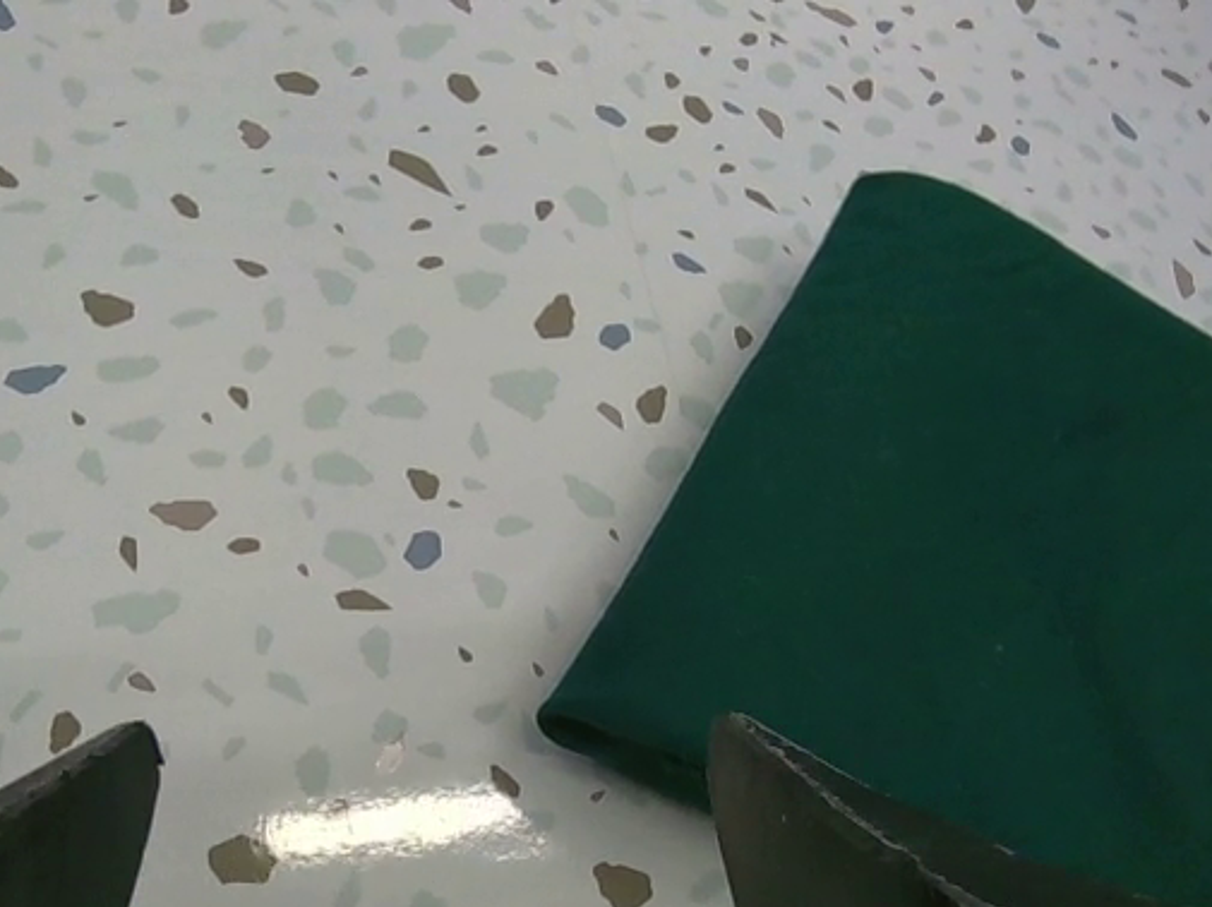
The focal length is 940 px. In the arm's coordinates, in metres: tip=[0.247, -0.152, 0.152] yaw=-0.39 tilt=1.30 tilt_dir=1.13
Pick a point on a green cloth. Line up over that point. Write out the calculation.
Green cloth: pixel (942, 553)
Spot straight below the gripper: (351, 877)
Gap right in the picture ≈ 0.173 m
Gap up in the picture ≈ 0.094 m
Picture right, in the arm's axes = (cos(yaw), sin(yaw)) = (cos(-0.39), sin(-0.39)) = (0.925, -0.380)
Picture up, in the arm's axes = (-sin(yaw), cos(yaw)) = (0.380, 0.925)
Move = gap right × picture right + gap up × picture up = 0.173 × (0.925, -0.380) + 0.094 × (0.380, 0.925) = (0.196, 0.021) m
New position = tip + move = (0.247, -0.152) + (0.196, 0.021) = (0.443, -0.131) m
Length of the move = √(0.196² + 0.021²) = 0.197 m
Lined up to begin with (within 0.02 m)? 0.197 ≥ 0.02, so no
